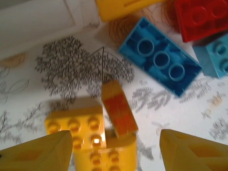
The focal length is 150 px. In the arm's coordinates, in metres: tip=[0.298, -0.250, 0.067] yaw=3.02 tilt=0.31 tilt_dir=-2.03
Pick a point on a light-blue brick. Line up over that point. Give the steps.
Light-blue brick: at (222, 59)
Where the gripper would land: (114, 128)
Gap right in the picture ≈ 0.091 m
Gap up in the picture ≈ 0.044 m
Picture right, in the arm's axes = (cos(yaw), sin(yaw)) = (cos(3.02), sin(3.02)) = (-0.993, 0.121)
Picture up, in the arm's axes = (-sin(yaw), cos(yaw)) = (-0.121, -0.993)
Move = gap right * picture right + gap up * picture up = 0.091 * (-0.993, 0.121) + 0.044 * (-0.121, -0.993) = (-0.096, -0.033) m
Goal = tip + move = (0.298, -0.250) + (-0.096, -0.033) = (0.202, -0.283) m
Length of the move = sqrt((-0.096)^2 + (-0.033)^2) = 0.102 m
Lined up to begin with (within 0.02 m)? 0.102 >= 0.02, so no
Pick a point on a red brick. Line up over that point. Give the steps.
Red brick: at (208, 12)
Where the gripper would land: (114, 128)
Gap right in the picture ≈ 0.074 m
Gap up in the picture ≈ 0.080 m
Picture right, in the arm's axes = (cos(yaw), sin(yaw)) = (cos(3.02), sin(3.02)) = (-0.993, 0.121)
Picture up, in the arm's axes = (-sin(yaw), cos(yaw)) = (-0.121, -0.993)
Move = gap right * picture right + gap up * picture up = 0.074 * (-0.993, 0.121) + 0.080 * (-0.121, -0.993) = (-0.083, -0.070) m
Goal = tip + move = (0.298, -0.250) + (-0.083, -0.070) = (0.215, -0.320) m
Length of the move = sqrt((-0.083)^2 + (-0.070)^2) = 0.109 m
Lined up to begin with (within 0.02 m)? 0.109 >= 0.02, so no
